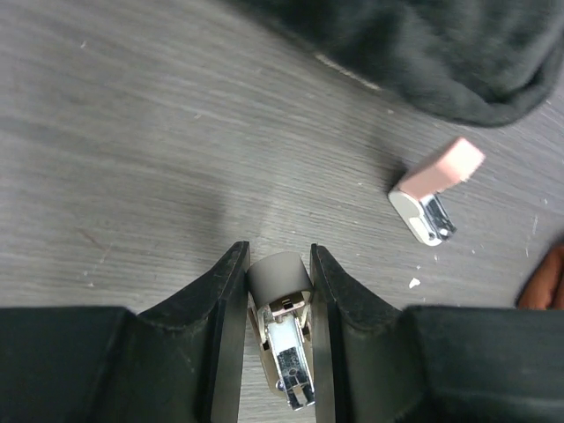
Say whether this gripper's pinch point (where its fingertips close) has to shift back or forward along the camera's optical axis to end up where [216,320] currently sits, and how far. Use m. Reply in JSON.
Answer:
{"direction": "back", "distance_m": 0.076}

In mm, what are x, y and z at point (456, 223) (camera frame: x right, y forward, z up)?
(141, 278, -8)

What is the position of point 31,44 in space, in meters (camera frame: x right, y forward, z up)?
(-0.108, 0.147, 0.073)

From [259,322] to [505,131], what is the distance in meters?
0.27

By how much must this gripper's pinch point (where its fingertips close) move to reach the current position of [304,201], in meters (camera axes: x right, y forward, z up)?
(0.016, 0.066, 0.024)

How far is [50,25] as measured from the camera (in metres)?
0.15

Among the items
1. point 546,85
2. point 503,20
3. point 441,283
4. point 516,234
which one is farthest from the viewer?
point 516,234

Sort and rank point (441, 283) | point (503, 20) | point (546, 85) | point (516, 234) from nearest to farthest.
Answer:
point (503, 20), point (546, 85), point (441, 283), point (516, 234)

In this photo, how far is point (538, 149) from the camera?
30.6 cm

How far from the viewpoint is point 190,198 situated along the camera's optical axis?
186mm

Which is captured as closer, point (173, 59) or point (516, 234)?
point (173, 59)

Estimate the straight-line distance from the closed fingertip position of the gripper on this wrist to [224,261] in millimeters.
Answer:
35

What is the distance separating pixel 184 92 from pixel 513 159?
0.28 meters

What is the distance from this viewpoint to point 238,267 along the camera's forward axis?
0.11m

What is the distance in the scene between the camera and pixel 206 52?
0.18 meters

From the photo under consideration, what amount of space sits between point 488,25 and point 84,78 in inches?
7.35

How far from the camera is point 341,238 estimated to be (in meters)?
0.23

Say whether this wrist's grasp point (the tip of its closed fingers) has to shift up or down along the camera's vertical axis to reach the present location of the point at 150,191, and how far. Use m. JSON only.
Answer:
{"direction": "up", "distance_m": 0.028}

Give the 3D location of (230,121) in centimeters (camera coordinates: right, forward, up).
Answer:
(-2.8, 18.8, 5.0)

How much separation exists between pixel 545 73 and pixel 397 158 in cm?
9.1

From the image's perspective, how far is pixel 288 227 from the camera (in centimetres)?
21.4

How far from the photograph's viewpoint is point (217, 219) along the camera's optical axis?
194mm

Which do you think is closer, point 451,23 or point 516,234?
point 451,23

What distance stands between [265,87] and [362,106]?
6.8 centimetres

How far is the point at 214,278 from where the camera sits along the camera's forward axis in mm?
102

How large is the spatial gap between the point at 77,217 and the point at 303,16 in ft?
0.47

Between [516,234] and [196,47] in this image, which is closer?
[196,47]
